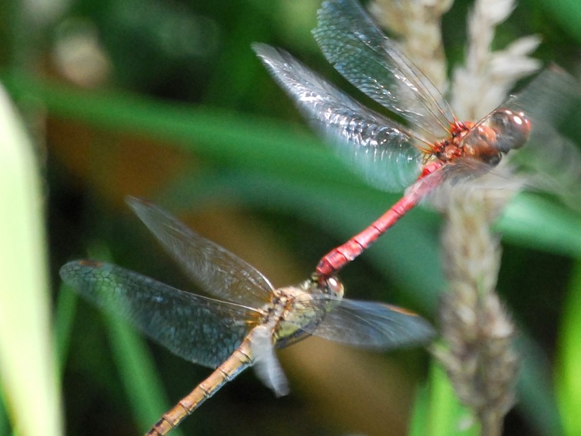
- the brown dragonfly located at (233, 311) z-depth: 18 cm.
